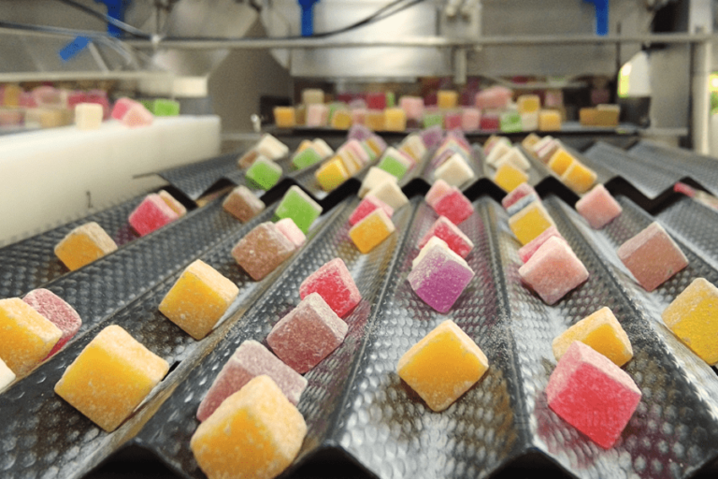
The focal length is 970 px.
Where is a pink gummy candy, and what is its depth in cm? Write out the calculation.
Location: (248, 370)
Opposite edges: (199, 404), (291, 368)
Size in pixels = √((291 - 199)² + (404 - 368)²) = 99 px
Real size ≈ 2.4 cm
Depth = focal length · real size / size in pixels = 970 · 2.4 / 99 = 23.5 cm
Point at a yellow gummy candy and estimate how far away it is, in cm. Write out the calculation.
Location: (442, 366)
Opposite edges: (412, 388), (474, 342)
Size in pixels = √((474 - 412)² + (388 - 342)²) = 77 px
Real size ≈ 1.9 cm
Depth = focal length · real size / size in pixels = 970 · 1.9 / 77 = 23.9 cm
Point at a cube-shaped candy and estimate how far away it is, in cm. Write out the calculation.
Location: (111, 377)
Opposite edges: (73, 406), (149, 350)
Size in pixels = √((149 - 73)² + (406 - 350)²) = 94 px
Real size ≈ 2.4 cm
Depth = focal length · real size / size in pixels = 970 · 2.4 / 94 = 24.8 cm
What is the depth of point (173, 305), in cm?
29.5
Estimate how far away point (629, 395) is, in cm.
22.6
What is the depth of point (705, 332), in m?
0.27
